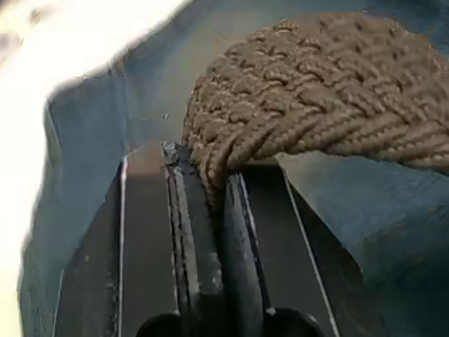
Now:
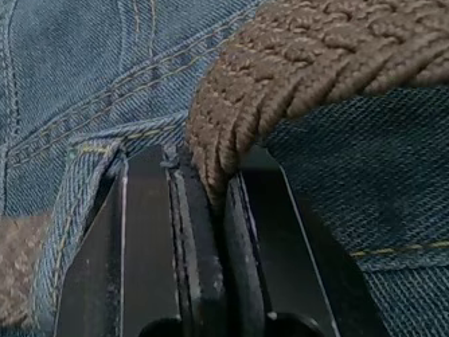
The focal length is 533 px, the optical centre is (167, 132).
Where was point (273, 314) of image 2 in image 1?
on the gripper
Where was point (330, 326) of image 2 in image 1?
on the gripper
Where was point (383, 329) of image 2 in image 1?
on the gripper
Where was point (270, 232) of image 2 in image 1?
on the gripper
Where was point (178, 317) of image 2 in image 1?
on the gripper
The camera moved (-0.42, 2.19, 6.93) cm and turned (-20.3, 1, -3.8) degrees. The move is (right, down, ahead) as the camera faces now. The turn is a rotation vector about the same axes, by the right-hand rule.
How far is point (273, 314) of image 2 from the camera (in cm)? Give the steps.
Same point in image 1: it moves with the camera, so can't triangulate
Estimated depth ≈ 5.7 cm
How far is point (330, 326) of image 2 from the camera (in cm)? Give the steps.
Same point in image 1: it moves with the camera, so can't triangulate
Estimated depth ≈ 5.7 cm
